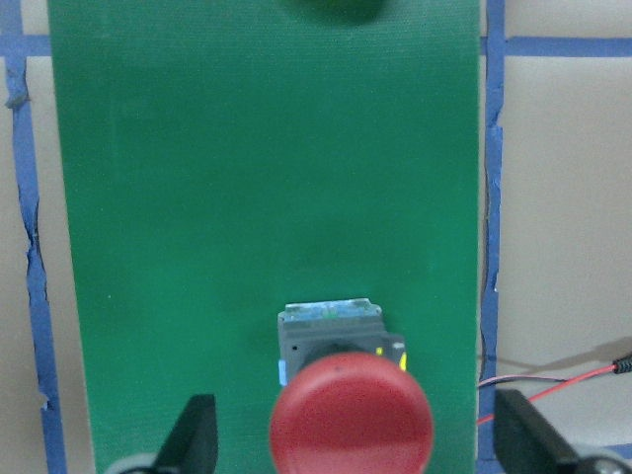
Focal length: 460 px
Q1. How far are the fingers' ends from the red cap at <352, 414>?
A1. About 1.5 cm.

